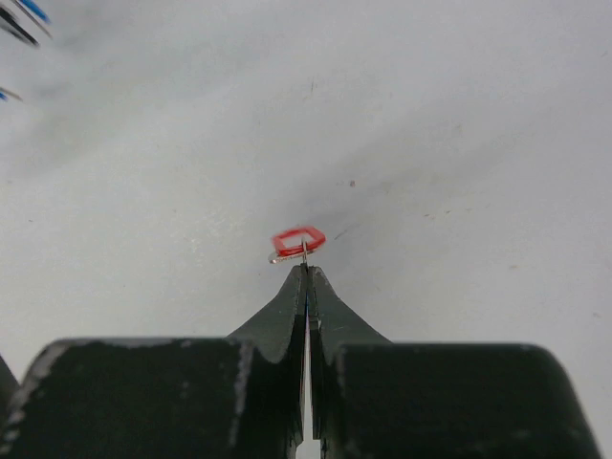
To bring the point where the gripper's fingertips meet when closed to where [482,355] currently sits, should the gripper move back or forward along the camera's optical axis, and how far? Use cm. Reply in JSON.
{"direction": "back", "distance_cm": 11.6}

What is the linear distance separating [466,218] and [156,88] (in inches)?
9.14

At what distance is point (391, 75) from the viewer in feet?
0.886

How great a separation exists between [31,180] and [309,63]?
7.80 inches

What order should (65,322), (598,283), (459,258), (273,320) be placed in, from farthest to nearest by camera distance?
(598,283) > (459,258) > (65,322) > (273,320)

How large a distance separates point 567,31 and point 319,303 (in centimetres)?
32.4

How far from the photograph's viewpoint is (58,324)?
23.6cm

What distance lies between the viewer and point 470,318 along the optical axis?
0.272m

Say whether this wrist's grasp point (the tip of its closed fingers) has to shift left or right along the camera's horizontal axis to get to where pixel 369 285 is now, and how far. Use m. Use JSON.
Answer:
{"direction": "right", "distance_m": 0.042}

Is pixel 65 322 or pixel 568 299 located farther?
pixel 568 299

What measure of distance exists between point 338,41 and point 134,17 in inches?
5.45

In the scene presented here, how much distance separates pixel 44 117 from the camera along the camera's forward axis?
236 millimetres

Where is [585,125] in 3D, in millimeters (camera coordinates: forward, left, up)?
(290, -216, 83)

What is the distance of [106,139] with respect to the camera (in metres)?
0.239

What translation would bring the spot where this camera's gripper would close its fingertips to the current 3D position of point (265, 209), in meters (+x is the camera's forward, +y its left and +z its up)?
(0.102, 0.029, 0.032)

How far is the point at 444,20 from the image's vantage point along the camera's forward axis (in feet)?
0.904

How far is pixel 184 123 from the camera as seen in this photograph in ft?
0.801

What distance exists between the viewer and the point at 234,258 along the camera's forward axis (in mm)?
249

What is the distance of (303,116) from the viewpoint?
0.256m

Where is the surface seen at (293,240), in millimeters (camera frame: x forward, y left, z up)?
(252, 12, -6)

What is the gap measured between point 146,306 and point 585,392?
1.091 feet

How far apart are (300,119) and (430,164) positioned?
0.098m

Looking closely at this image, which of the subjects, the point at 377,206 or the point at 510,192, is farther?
the point at 510,192

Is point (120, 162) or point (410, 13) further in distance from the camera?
point (410, 13)

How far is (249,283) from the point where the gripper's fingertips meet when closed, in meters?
0.110

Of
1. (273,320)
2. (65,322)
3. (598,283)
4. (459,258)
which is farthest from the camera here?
(598,283)

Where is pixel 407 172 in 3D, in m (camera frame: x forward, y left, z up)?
(0.264, -0.069, 0.042)
